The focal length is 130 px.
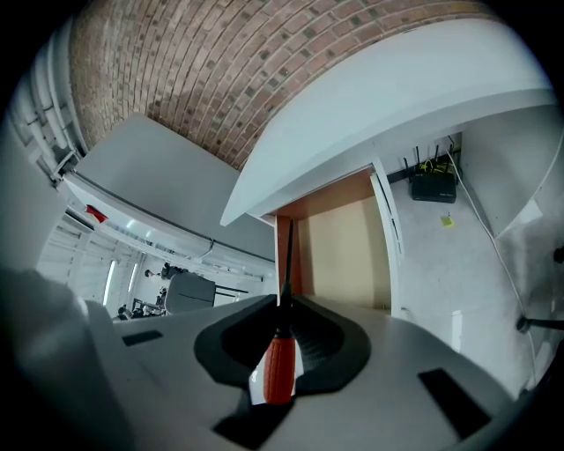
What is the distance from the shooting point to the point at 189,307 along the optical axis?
87.2cm

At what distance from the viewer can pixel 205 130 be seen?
621 millimetres

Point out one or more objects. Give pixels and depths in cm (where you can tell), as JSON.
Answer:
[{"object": "black router", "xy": [433, 185]}, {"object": "open drawer", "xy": [345, 251], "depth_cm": 33.0}, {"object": "red handle", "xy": [279, 369]}]

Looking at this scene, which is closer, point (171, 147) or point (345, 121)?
point (345, 121)

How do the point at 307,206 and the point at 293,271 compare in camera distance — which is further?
the point at 293,271

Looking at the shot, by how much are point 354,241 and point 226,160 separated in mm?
926

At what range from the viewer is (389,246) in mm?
189

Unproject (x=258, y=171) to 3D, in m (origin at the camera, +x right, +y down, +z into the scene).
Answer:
(-0.056, -0.128, 0.277)

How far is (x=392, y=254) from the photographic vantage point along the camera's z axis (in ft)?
0.601

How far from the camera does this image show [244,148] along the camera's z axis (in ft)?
2.397

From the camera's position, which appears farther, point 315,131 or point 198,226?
point 198,226

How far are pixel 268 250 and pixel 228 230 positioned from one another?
0.279 meters

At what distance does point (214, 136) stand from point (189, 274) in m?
1.092

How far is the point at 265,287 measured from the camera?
1271 millimetres

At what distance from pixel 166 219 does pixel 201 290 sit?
83.4 centimetres

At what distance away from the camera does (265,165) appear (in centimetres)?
26.1

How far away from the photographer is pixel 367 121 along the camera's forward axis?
0.099 metres

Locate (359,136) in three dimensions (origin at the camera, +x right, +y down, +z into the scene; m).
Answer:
(0.072, -0.089, 0.101)
